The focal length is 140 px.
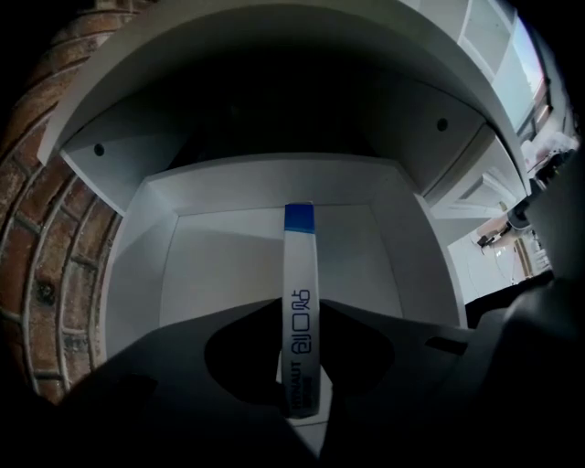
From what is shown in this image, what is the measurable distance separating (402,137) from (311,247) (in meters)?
0.204

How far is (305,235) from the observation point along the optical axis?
0.092 m

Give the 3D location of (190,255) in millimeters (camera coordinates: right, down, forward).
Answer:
(-136, 28, 155)

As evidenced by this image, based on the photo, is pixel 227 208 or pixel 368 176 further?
pixel 227 208

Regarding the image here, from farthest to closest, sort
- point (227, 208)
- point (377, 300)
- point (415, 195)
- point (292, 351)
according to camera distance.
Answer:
point (227, 208) > point (377, 300) > point (415, 195) > point (292, 351)

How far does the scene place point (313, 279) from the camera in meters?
0.082

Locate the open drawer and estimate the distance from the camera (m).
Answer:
[219, 266], 0.153 m

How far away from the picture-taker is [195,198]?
0.155 m

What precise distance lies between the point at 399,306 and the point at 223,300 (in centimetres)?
22.1

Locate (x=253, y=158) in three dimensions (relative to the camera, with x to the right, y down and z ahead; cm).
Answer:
(-4.3, -8.0, 13.2)

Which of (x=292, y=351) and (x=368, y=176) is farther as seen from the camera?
(x=368, y=176)

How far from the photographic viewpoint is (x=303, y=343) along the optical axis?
7.0 centimetres

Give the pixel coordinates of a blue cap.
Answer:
[299, 218]

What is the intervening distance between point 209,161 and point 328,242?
17.2cm

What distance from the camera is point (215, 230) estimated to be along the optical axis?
0.171 meters

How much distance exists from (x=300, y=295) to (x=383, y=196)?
17.5 centimetres

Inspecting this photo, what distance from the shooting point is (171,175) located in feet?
0.400

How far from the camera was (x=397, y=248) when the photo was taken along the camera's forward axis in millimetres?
156

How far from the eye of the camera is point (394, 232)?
159mm
